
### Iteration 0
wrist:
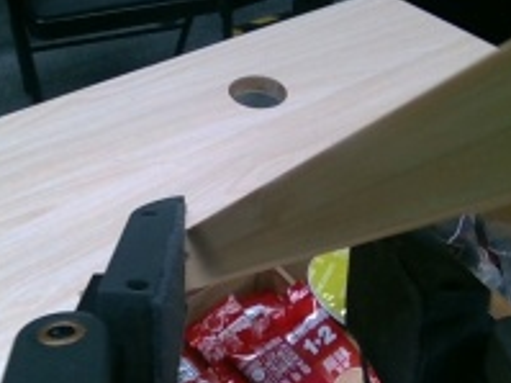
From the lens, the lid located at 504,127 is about fifty-one millimetres away.

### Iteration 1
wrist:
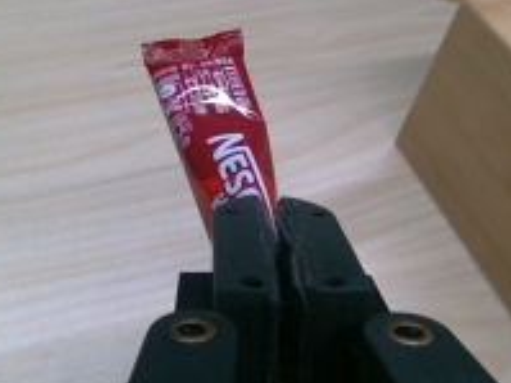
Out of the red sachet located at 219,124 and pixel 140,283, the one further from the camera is pixel 140,283.
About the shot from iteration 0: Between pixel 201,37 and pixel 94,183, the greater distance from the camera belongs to pixel 201,37.
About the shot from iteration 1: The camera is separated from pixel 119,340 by one hundred eighty-three millimetres.
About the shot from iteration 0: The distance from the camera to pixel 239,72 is five hundred five millimetres.
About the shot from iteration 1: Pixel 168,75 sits one hundred thirty-nine millimetres from the camera.
